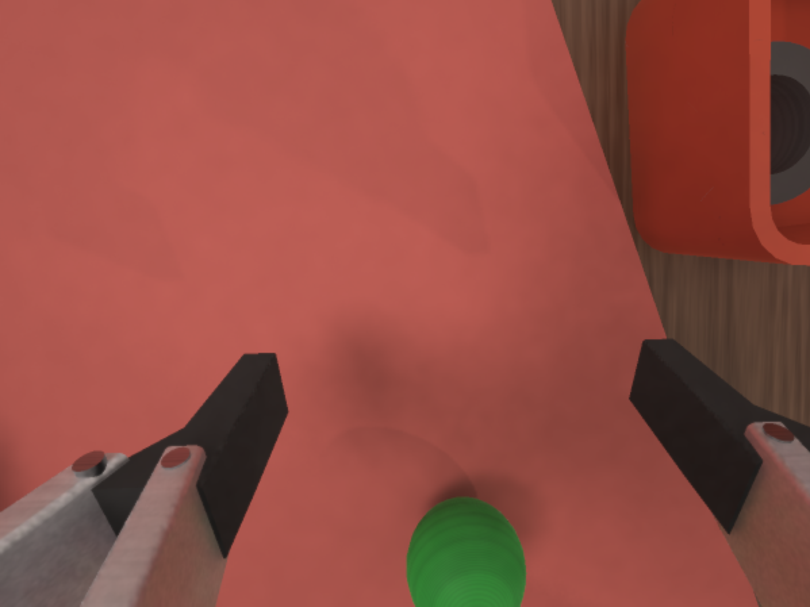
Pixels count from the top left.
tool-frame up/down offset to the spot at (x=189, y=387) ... 1 in down
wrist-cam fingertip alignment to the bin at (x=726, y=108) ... 3 in right, then 3 in up
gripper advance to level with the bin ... 1 in
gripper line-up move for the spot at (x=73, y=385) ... 5 in left, then 1 in down
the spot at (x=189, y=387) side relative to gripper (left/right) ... left
